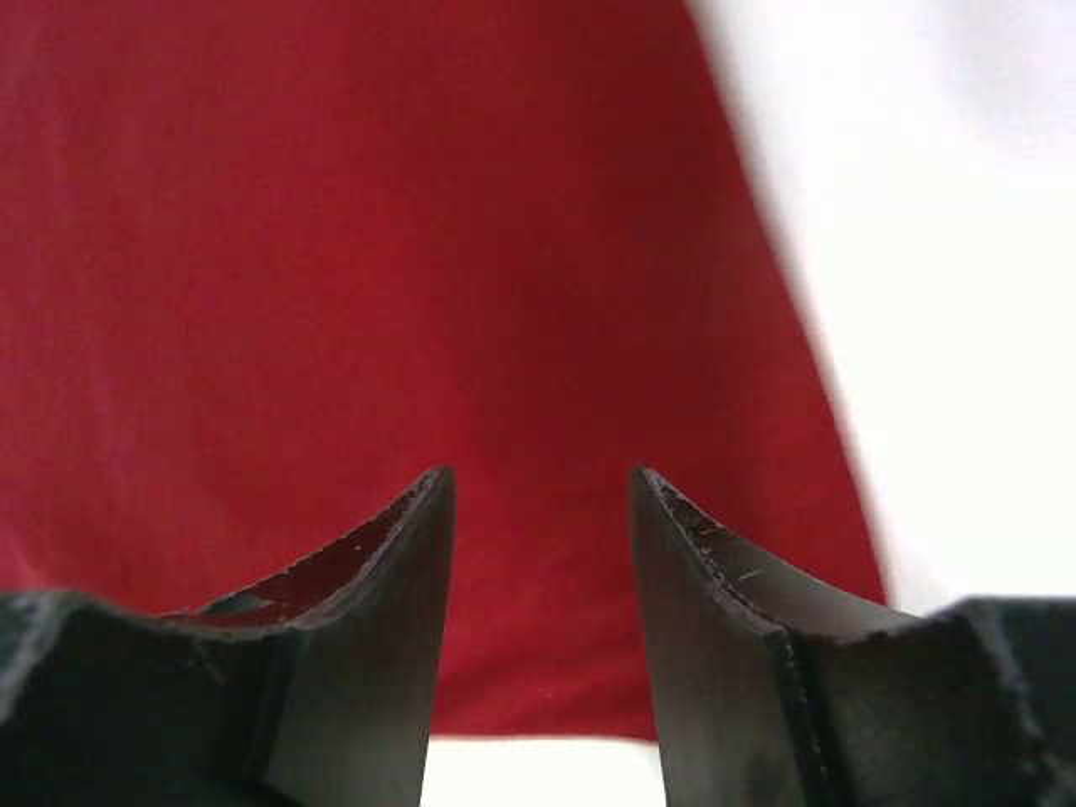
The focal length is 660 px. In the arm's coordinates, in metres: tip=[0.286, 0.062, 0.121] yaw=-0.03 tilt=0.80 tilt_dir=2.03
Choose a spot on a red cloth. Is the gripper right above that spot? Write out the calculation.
Red cloth: pixel (330, 247)
Where the gripper would land: (668, 400)
Offset right in the picture ≈ -0.152 m
Offset up in the picture ≈ 0.057 m
Picture right, in the arm's axes = (cos(yaw), sin(yaw)) = (cos(-0.03), sin(-0.03)) = (1.000, -0.030)
Picture up, in the arm's axes = (-sin(yaw), cos(yaw)) = (0.030, 1.000)
Move = offset right × picture right + offset up × picture up = -0.152 × (1.000, -0.030) + 0.057 × (0.030, 1.000) = (-0.150, 0.062) m
Goal = tip + move = (0.286, 0.062) + (-0.150, 0.062) = (0.136, 0.124) m
Distance to move = √((-0.150)² + 0.062²) = 0.162 m
Lined up (within 0.02 m)? 0.162 ≥ 0.02, so no
